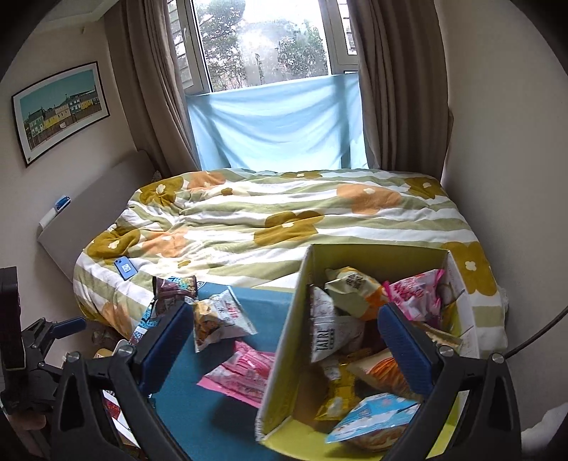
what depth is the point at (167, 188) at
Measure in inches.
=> 43.6in
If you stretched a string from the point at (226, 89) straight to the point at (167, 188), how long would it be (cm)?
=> 74.9cm
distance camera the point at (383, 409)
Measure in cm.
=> 15.1cm
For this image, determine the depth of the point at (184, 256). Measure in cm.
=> 83.2cm
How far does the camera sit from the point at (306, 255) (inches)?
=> 12.1in
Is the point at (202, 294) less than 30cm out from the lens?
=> No
